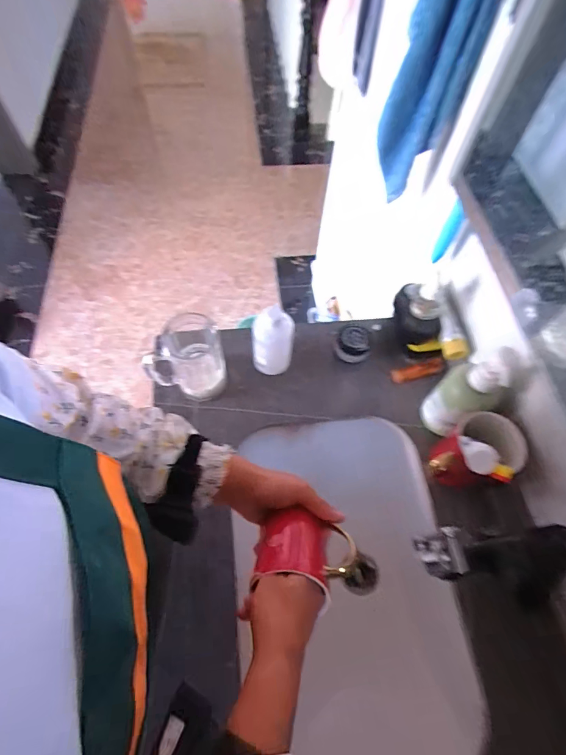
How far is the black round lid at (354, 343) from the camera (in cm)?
64.5
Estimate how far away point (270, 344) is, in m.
0.566
